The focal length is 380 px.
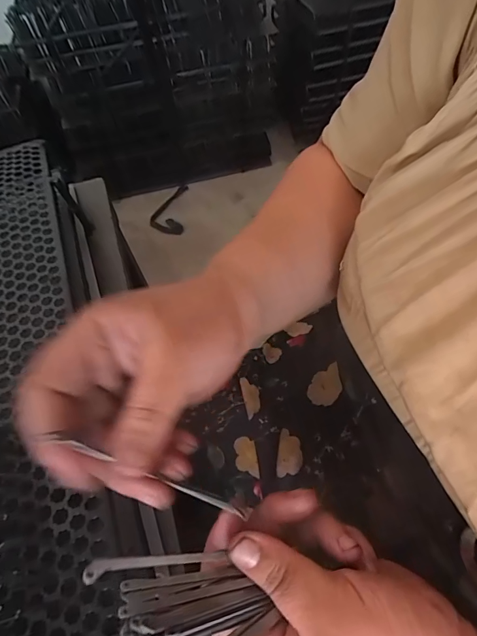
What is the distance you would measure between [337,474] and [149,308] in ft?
0.572

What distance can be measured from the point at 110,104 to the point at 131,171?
0.621ft

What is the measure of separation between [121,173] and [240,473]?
3.542 ft

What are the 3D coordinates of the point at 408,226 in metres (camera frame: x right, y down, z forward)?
(0.091, -0.048, 0.202)

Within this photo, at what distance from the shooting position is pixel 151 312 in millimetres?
184

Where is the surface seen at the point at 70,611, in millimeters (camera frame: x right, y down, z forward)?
(-84, 147, 190)

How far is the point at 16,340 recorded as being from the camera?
285 mm

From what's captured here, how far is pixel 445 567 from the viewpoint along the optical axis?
0.191 m

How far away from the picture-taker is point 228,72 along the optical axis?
1.069 m

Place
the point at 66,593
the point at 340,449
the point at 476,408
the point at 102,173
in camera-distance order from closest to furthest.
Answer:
the point at 476,408
the point at 66,593
the point at 340,449
the point at 102,173

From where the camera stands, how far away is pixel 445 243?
0.181m

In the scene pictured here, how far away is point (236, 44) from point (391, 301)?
110.2 cm

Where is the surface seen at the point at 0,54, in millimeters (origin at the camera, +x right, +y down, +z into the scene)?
(-592, -657, 1029)

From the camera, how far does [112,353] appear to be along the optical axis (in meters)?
0.182

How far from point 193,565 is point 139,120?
3.791 feet

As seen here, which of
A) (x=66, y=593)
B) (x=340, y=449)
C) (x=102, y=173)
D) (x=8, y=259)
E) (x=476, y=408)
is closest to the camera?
(x=476, y=408)

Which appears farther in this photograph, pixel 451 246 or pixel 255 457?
pixel 255 457

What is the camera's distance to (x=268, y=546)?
6.71 inches

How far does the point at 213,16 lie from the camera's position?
99.1cm

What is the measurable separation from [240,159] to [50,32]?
56.9 cm

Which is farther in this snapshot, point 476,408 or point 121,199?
point 121,199

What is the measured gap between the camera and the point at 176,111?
110.1cm

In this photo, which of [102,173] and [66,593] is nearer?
[66,593]
